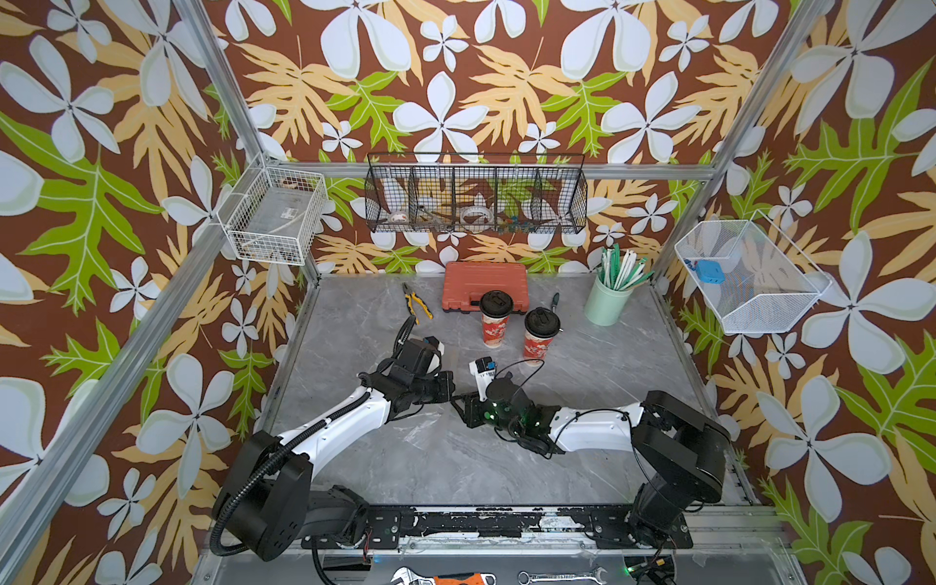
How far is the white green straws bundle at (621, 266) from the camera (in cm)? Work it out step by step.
Actual size ~ 12.7 cm
Edge pixels: (598, 266), (644, 266)
Apparent size = 644 - 598 = 46 px
Focal length ~ 360 px
Distance = focal length * actual size / apparent size = 360 * 12.7 / 46 = 99.4 cm
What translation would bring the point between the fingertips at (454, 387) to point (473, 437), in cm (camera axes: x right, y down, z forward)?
4.5, 12.6, 1.6
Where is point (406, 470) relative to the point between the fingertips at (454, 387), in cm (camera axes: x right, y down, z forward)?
-11.1, 18.8, -3.1
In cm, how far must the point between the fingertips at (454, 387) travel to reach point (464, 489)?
22.9
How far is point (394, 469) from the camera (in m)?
0.839
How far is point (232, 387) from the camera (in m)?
0.840
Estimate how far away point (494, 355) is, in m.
1.041
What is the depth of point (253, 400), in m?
0.918
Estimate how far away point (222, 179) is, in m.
0.808
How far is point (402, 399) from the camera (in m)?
0.624
